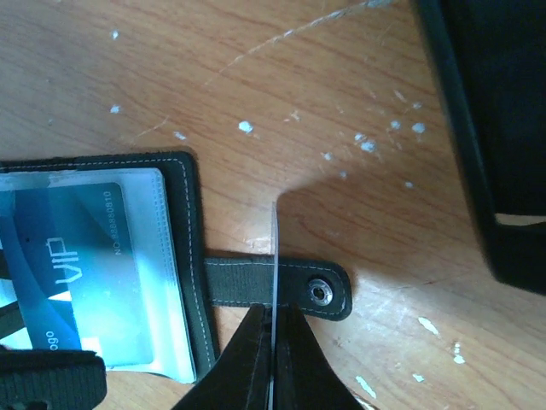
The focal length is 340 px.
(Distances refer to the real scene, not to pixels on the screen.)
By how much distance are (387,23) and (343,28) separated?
0.041ft

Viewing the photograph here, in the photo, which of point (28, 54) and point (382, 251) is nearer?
point (382, 251)

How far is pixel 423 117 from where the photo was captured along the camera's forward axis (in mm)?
96

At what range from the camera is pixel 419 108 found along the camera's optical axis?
0.096 meters

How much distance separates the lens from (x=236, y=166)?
0.121 metres

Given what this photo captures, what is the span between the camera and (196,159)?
0.412 ft

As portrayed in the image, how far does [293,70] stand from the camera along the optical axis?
106 millimetres

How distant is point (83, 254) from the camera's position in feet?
0.458

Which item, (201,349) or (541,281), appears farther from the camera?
(201,349)

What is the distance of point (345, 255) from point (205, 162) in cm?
6.1

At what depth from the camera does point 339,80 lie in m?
0.101

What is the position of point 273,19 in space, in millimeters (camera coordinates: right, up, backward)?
(0, 58, -104)

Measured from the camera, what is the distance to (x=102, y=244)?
5.42 inches

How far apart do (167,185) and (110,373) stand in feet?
0.391

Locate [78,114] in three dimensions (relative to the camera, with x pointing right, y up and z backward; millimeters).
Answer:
(-83, 38, -141)

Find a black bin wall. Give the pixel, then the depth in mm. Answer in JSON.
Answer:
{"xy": [496, 128], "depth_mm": 62}

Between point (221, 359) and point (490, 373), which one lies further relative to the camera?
point (490, 373)

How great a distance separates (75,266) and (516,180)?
0.155m
